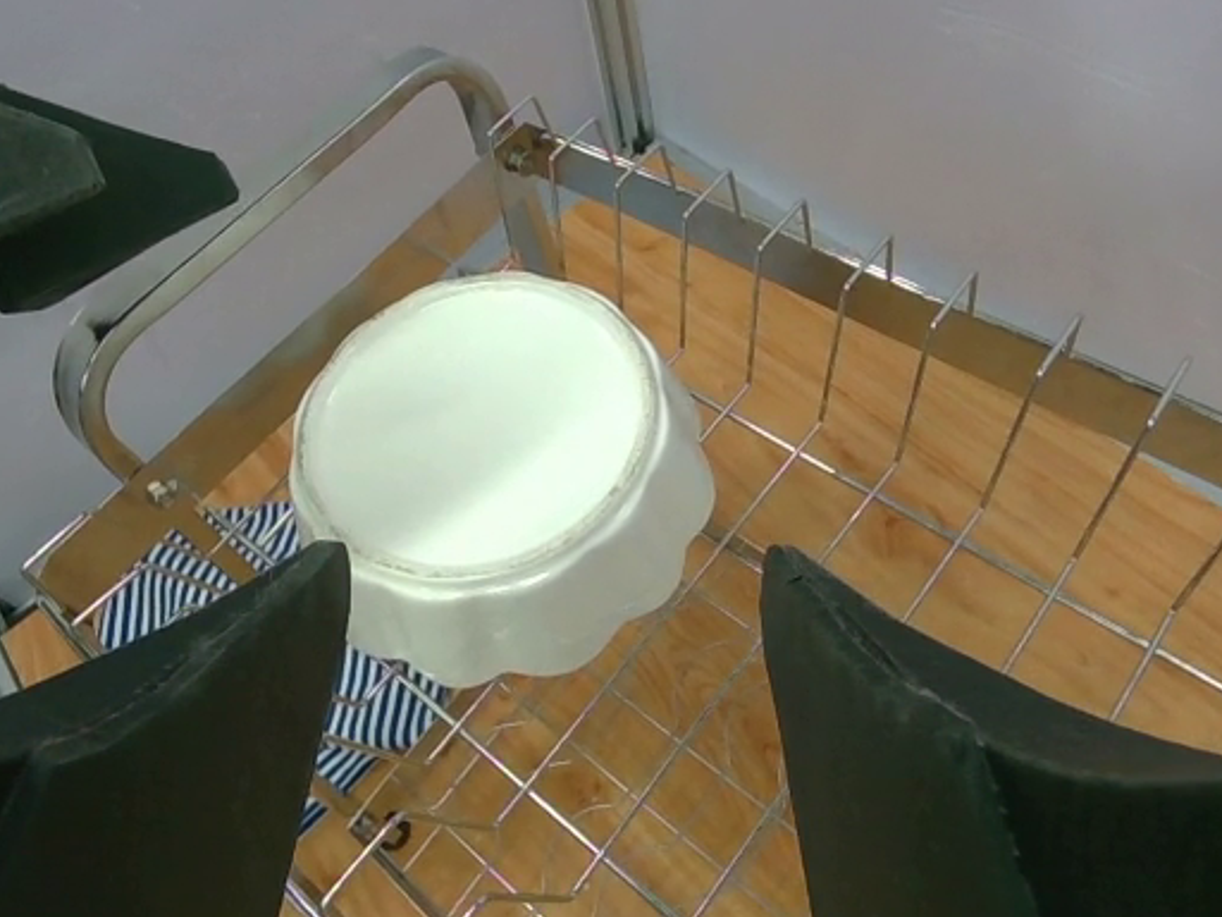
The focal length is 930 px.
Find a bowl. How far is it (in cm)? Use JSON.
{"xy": [497, 471], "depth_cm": 26.7}
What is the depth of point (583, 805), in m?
0.586
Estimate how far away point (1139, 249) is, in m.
0.573
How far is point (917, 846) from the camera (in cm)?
7.9
